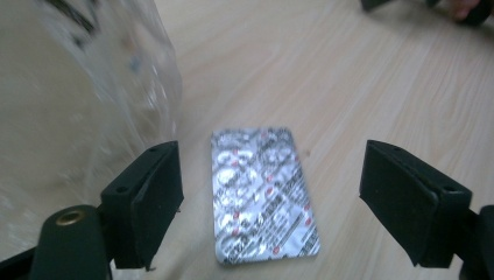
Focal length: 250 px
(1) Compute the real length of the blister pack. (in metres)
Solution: 0.087 m
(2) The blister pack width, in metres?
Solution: 0.058 m
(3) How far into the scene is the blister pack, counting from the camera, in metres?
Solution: 0.156 m
